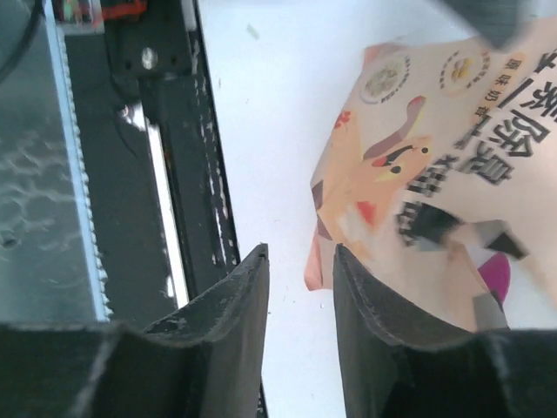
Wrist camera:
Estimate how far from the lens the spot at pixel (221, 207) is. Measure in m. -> 0.363
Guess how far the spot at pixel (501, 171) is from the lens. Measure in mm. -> 196
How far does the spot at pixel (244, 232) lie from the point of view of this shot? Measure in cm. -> 36.6
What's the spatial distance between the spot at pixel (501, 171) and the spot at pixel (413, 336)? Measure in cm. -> 16.9
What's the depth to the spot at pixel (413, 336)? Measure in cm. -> 6.5
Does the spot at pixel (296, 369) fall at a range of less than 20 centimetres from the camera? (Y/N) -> N
